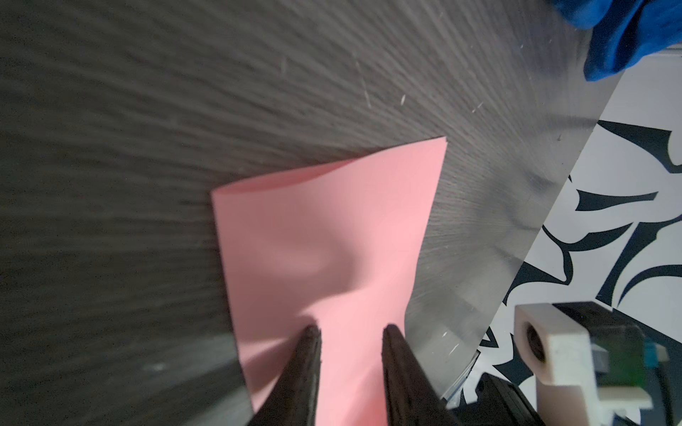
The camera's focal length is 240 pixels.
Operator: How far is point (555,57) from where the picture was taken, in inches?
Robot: Depth: 6.4 in.
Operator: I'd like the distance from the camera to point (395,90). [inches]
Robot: Close to 3.0 in.
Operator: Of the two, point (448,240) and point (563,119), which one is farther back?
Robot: Farther: point (563,119)
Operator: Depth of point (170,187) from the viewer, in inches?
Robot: Close to 1.8 in.
